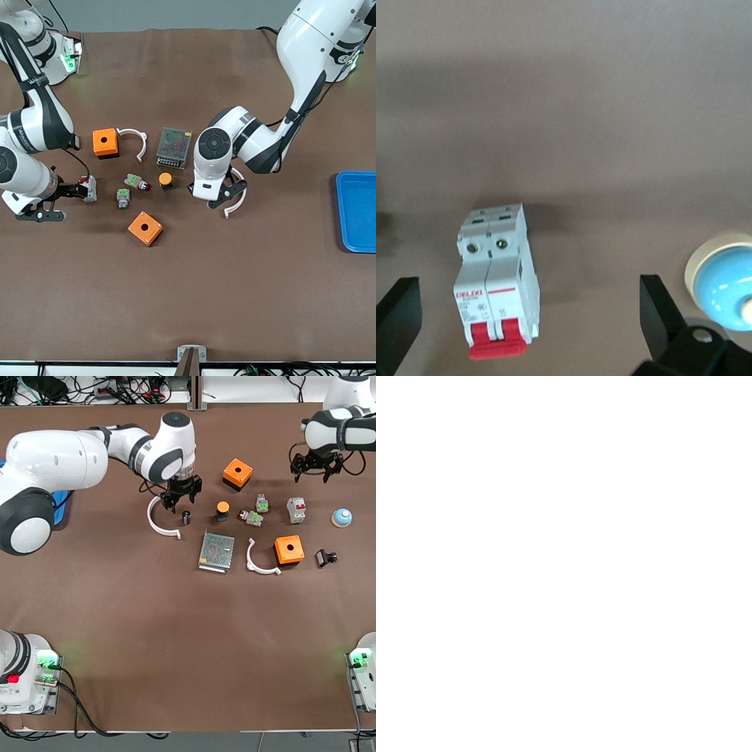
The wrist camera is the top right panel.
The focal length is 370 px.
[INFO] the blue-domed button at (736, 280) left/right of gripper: Right.
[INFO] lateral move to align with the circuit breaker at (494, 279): 2.2 cm to the left.
